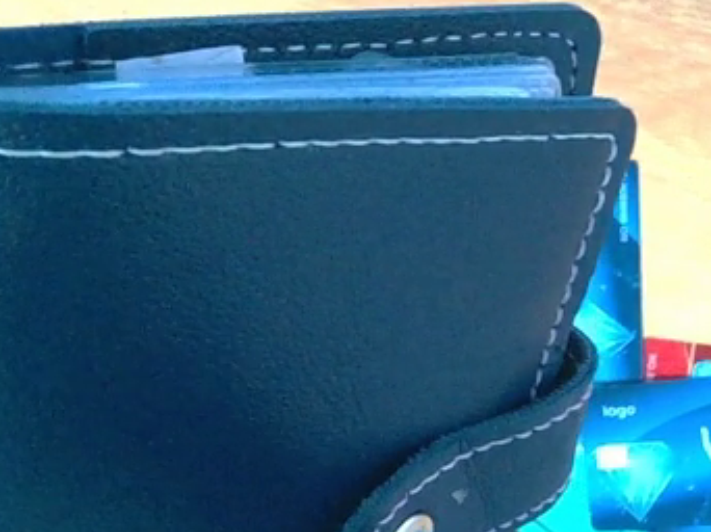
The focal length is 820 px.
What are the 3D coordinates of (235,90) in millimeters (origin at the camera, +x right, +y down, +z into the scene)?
(-11, -17, 79)

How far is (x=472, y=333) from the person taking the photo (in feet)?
0.291

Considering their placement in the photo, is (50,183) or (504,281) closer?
(50,183)

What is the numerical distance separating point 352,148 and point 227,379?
0.96 inches

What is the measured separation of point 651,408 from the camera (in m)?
0.303

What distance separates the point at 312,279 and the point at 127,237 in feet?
0.059

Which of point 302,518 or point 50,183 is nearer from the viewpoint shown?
point 50,183

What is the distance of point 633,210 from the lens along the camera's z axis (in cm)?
31.5

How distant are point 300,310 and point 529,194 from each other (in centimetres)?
2.7

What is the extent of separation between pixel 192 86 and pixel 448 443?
0.047 metres

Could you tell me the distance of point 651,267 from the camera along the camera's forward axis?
31.1cm

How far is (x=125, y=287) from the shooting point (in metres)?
0.068

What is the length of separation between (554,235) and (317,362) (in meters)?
0.029

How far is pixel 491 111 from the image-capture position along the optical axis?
0.078 meters

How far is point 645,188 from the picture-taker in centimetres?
31.4

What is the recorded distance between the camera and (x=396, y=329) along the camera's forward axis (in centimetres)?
8.3

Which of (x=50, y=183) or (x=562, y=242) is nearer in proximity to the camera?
(x=50, y=183)

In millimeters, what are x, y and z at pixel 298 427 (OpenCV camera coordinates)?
(-6, 16, 82)

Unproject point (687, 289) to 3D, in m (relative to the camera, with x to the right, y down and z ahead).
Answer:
(0.125, 0.009, 0.307)

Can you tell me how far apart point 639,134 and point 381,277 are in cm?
26.4

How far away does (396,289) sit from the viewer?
0.081m
